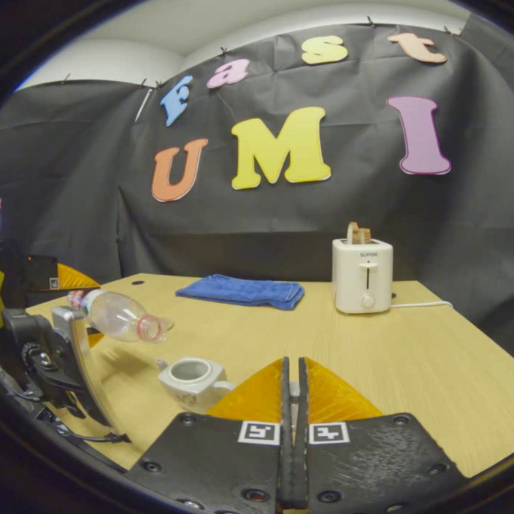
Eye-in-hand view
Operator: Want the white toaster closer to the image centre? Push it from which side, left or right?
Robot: right
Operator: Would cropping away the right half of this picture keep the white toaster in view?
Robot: no
